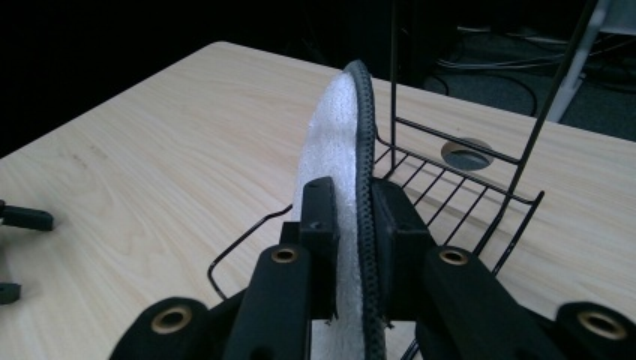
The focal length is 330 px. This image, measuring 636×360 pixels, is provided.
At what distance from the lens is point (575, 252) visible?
9.32 inches

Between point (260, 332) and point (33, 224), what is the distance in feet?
1.33

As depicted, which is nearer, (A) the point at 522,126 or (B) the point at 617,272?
(B) the point at 617,272

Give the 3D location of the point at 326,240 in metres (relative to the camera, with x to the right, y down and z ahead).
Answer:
(0.002, 0.014, 0.076)

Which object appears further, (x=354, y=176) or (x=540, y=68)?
(x=540, y=68)

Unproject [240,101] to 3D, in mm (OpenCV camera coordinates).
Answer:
(-109, -115, 467)

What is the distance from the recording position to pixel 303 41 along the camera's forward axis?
4.805 ft

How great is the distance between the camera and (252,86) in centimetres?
49.0

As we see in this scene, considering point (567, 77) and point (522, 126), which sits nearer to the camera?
point (522, 126)

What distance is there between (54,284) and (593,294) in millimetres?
439

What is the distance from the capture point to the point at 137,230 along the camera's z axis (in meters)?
0.33

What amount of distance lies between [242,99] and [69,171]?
0.806ft

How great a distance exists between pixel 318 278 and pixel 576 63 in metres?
1.59

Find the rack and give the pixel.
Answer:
(450, 197)

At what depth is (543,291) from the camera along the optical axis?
22.2 centimetres

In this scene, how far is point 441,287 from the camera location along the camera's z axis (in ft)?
0.20

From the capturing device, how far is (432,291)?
64 millimetres

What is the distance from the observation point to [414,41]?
131.0 cm
